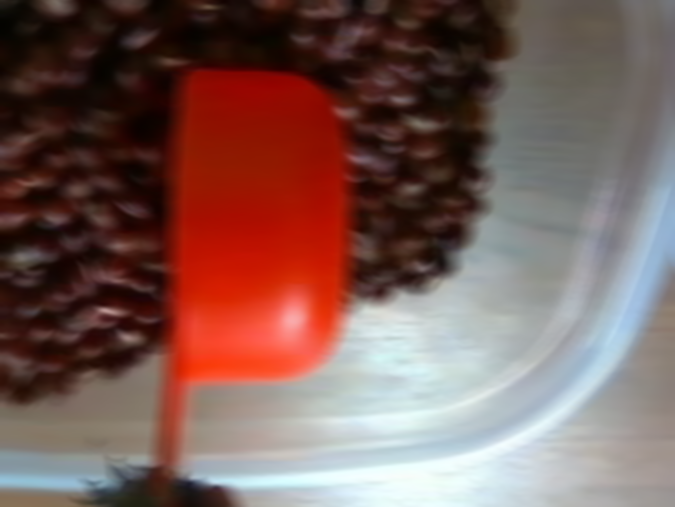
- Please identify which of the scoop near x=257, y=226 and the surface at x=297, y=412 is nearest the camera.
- The scoop near x=257, y=226.
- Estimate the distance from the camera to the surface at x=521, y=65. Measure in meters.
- Roughly 0.193 m.
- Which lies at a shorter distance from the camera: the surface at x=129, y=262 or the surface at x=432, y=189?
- The surface at x=129, y=262.
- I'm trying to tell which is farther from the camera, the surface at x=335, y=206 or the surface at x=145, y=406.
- Farther: the surface at x=145, y=406
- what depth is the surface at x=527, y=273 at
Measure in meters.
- 0.228 m, roughly.
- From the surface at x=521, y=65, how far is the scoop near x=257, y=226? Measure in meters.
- Roughly 0.111 m in a straight line.
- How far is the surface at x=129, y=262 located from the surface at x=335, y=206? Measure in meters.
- They're about 0.043 m apart.
